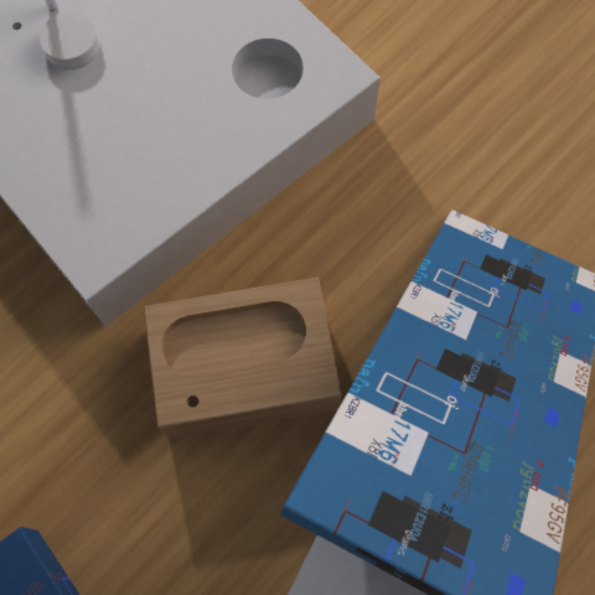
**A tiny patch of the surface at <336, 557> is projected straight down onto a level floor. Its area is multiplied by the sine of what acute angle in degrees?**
roughly 90°

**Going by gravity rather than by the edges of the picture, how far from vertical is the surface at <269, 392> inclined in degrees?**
roughly 90°

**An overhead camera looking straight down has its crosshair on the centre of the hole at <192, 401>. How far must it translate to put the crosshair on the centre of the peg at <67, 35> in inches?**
roughly 7 in

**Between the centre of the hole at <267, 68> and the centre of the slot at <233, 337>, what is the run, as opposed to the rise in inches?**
roughly 5 in

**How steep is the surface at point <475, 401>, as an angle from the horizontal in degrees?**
roughly 36°

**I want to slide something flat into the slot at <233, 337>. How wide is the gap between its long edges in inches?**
roughly 1 in

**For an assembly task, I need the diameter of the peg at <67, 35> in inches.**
roughly 1 in

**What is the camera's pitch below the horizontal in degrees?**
roughly 71°

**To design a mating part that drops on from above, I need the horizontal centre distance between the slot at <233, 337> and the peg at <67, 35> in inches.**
roughly 6 in

